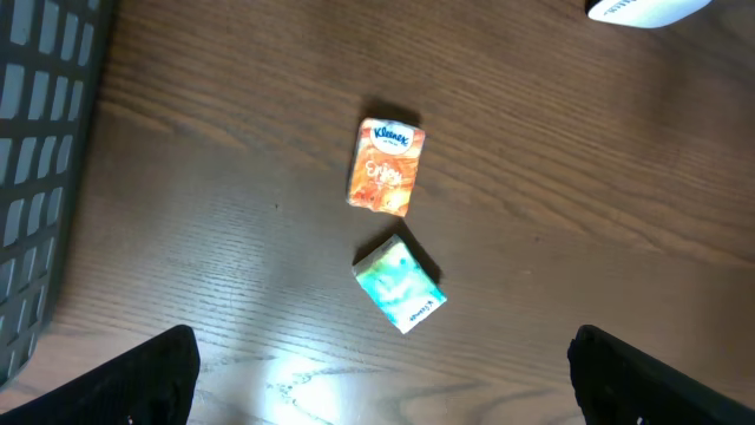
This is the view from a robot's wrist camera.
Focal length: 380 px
What width must the gripper clear to close on the teal packet at <396, 283>?
I'd say 5.0 cm.

Give me the width of the orange packet at <389, 141>, please.
Probably around 5.2 cm.

Quick one: depth of the orange packet at <389, 141>?
Approximately 31.0 cm.

What's the physical length of the teal packet at <396, 283>?
7.5 cm, roughly.

